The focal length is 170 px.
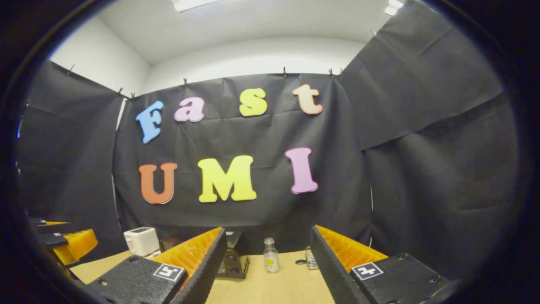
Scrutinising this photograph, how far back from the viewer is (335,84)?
4.039 ft

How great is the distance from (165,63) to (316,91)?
2.22 meters

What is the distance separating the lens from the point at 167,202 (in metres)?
0.89

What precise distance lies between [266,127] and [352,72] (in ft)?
2.75

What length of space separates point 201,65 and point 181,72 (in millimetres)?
280

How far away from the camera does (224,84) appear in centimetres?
120.5

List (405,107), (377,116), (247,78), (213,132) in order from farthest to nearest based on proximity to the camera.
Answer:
(247,78), (213,132), (377,116), (405,107)

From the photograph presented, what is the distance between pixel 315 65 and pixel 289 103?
1.02m

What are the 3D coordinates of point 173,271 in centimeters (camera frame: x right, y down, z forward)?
(-5.2, 7.1, 5.8)

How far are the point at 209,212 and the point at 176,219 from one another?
0.23m

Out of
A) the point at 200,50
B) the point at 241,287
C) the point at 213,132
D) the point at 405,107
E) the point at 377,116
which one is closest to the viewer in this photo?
the point at 241,287

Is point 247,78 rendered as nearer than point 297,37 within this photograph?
Yes

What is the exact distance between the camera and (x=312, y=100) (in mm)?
1177

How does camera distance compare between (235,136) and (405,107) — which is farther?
(235,136)

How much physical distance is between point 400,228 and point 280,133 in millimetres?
983

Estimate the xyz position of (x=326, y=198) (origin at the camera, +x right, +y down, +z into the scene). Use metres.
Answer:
(0.351, 0.321, 0.968)

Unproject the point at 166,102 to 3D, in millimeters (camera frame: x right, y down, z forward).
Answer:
(-811, -459, 1114)

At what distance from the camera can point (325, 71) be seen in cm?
131.4

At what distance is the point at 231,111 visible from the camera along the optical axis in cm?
113.8

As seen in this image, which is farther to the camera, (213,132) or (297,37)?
(297,37)

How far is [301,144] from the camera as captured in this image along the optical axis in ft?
3.52

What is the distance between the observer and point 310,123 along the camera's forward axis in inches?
44.34

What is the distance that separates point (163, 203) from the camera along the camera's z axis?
2.901ft
